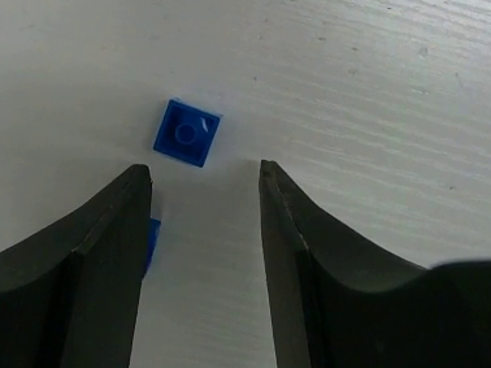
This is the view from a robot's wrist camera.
### The blue brick near 188,129 is how far from the camera? No need to be exact.
approx. 15 centimetres

